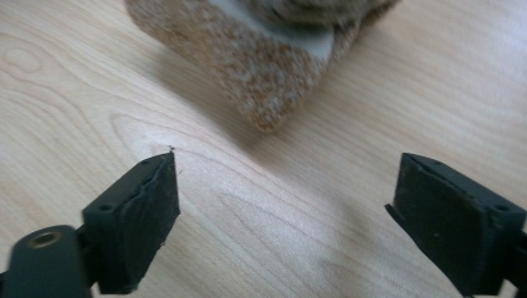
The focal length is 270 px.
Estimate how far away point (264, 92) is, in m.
0.101
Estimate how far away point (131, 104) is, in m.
0.136
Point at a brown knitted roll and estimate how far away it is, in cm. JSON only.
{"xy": [266, 58], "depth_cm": 9.7}
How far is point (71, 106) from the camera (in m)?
0.133
